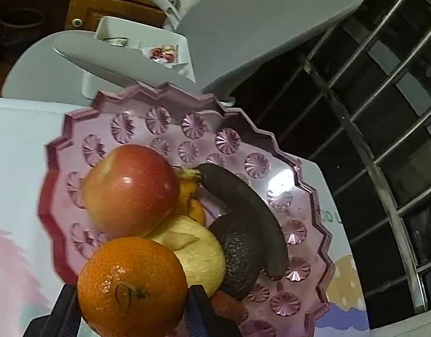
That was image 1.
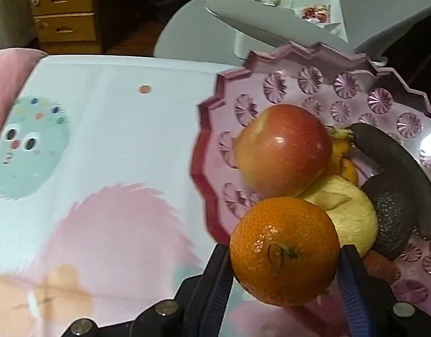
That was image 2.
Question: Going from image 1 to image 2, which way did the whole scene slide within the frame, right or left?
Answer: right

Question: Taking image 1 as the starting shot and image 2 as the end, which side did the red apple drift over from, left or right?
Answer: left

